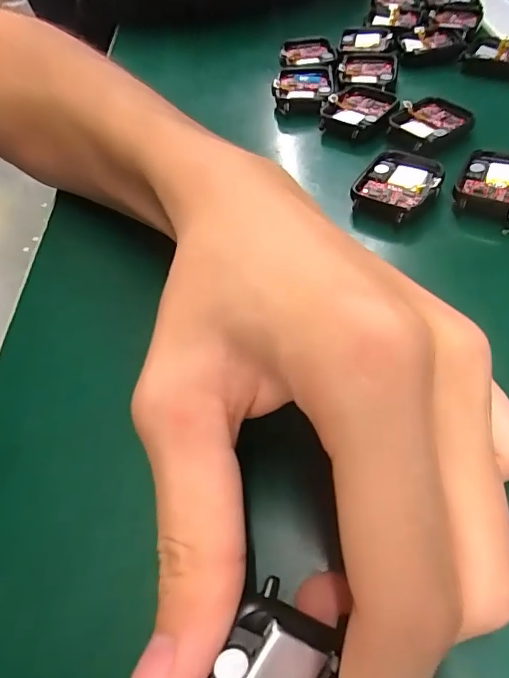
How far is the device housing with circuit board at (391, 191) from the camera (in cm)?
22.0
